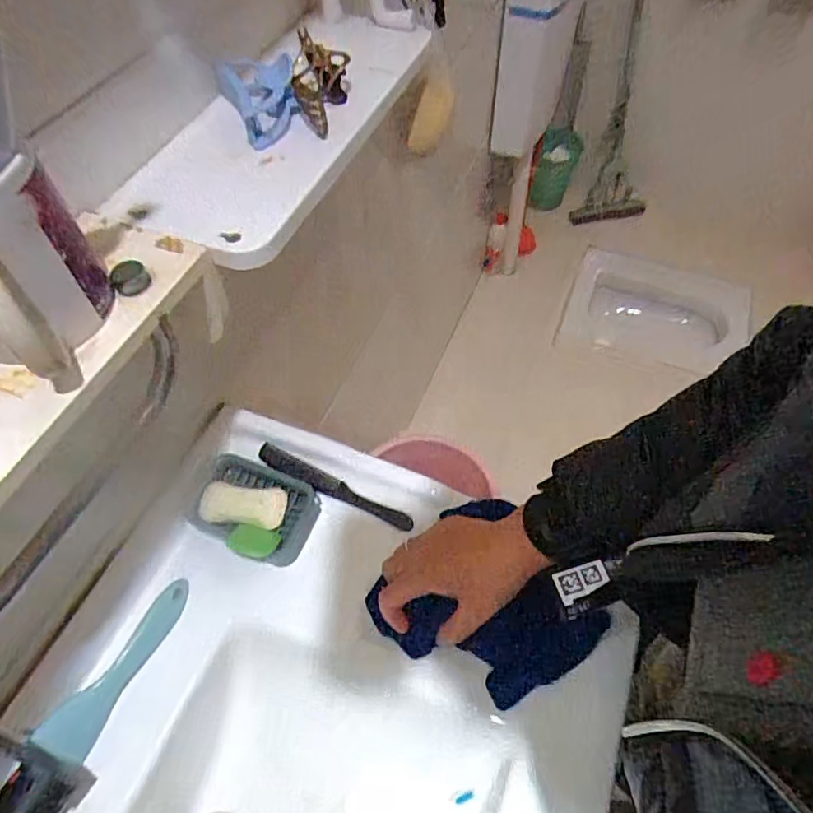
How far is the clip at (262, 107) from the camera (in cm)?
42.9
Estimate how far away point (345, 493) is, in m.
0.57
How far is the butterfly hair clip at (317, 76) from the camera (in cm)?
43.6
